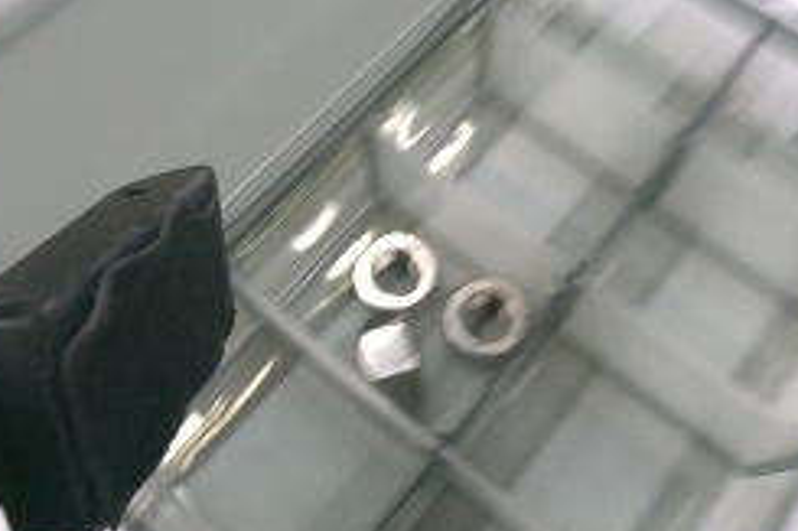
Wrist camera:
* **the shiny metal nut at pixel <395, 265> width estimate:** 2 centimeters
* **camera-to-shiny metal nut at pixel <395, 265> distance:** 20 centimeters
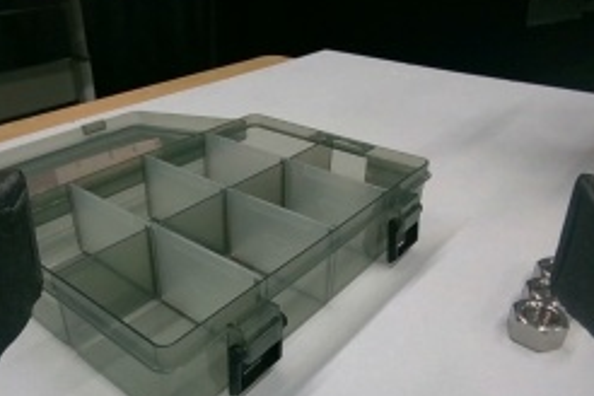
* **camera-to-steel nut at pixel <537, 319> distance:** 22 centimeters
